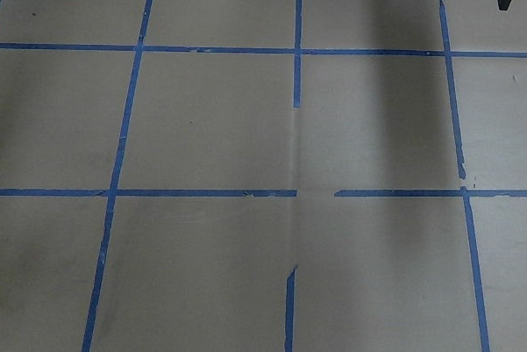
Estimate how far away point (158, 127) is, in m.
0.901
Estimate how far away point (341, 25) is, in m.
0.999
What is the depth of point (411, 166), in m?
0.879
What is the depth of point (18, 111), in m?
0.900
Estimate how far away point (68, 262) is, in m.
0.795
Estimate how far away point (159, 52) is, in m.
0.957
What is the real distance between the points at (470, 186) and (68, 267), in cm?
55.1
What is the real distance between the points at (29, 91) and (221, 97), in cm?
28.4
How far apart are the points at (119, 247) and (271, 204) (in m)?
0.204
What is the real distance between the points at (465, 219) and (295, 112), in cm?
28.9
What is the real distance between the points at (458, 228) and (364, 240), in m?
0.130
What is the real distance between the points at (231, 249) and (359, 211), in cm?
17.9
